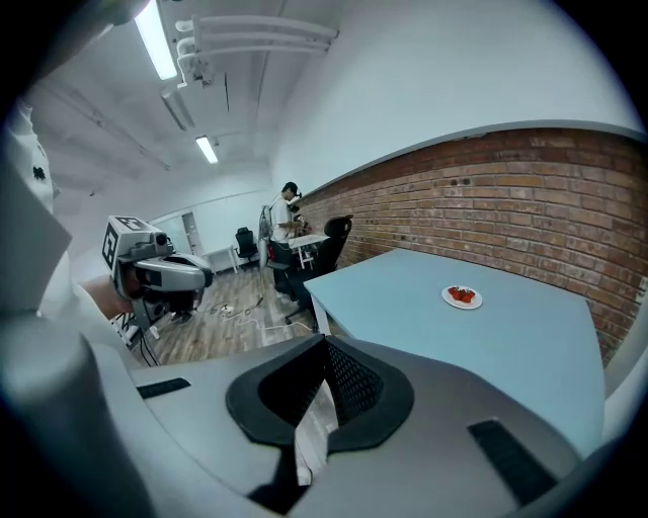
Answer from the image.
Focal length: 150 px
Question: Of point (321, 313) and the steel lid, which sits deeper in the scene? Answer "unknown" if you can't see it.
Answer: unknown

Question: Check whether point (372, 264) lies at a greater depth than point (207, 174). Answer yes or no.
Answer: no

Question: whats closer to the camera point (384, 187) or point (363, 218)
Answer: point (384, 187)

Question: Find the plate. Give the pixel, then the depth in centimeters. Answer "unknown" if you can't see it.
Answer: (462, 296), 42.6 cm

